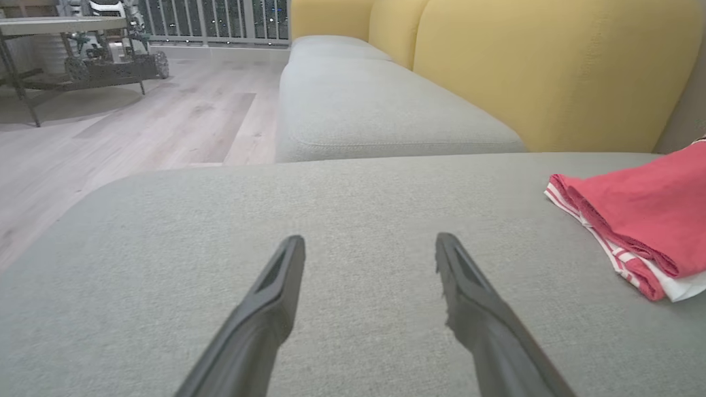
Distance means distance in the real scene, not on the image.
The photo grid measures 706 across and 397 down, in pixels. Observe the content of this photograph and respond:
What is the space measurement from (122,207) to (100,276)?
122 millimetres

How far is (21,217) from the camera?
3.234 ft

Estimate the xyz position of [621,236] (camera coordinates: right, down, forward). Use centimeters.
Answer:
(24.8, 3.4, 28.8)

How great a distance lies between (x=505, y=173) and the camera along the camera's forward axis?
0.45m

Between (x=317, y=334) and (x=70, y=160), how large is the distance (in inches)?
62.32

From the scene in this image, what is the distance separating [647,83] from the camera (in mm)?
664

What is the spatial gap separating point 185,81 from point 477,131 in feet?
8.61

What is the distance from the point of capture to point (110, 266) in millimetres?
280

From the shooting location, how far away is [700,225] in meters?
0.27

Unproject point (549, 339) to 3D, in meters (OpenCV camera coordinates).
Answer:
(0.139, 0.100, 0.221)

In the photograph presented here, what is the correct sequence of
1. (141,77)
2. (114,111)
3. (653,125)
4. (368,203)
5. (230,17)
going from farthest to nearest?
(230,17) → (141,77) → (114,111) → (653,125) → (368,203)

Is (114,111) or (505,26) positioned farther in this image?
(114,111)

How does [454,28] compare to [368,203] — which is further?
[454,28]

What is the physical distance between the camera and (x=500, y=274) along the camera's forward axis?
270 millimetres

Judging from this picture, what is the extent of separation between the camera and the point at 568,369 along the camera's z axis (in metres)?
0.20

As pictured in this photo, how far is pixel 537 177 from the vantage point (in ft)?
1.43

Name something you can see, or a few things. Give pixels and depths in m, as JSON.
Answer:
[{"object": "yellow backrest", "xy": [545, 45], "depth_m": 0.739}, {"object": "garment", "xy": [673, 194], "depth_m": 0.285}]

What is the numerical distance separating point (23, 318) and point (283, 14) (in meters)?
4.08
